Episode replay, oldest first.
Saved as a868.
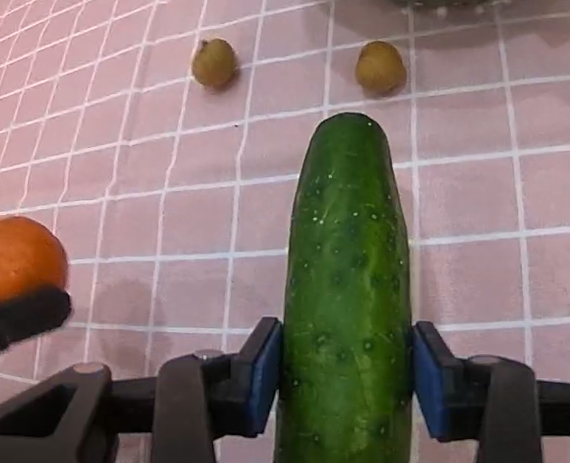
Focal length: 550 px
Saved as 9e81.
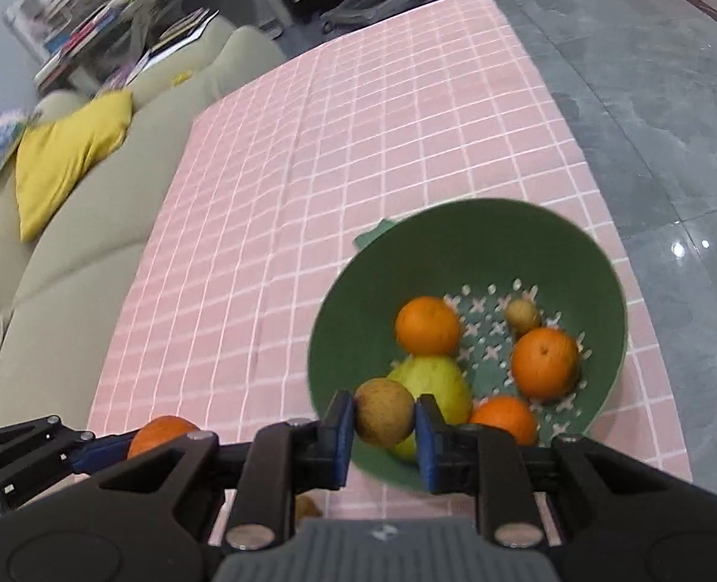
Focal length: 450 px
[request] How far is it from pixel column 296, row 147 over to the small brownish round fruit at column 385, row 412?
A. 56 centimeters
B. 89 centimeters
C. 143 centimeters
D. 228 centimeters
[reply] A. 56 centimeters
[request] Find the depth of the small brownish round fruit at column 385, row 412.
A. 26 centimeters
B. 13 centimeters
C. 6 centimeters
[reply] B. 13 centimeters
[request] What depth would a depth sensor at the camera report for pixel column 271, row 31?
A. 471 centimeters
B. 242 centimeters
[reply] B. 242 centimeters
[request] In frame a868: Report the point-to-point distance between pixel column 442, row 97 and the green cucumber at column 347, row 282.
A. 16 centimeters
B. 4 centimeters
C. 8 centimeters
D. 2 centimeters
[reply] A. 16 centimeters
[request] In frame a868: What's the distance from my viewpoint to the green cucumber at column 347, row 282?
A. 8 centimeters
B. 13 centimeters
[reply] B. 13 centimeters
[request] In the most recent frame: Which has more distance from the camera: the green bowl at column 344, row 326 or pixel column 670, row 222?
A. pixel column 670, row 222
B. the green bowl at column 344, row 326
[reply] A. pixel column 670, row 222
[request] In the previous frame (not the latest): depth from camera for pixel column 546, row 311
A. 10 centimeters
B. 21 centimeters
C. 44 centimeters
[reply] B. 21 centimeters
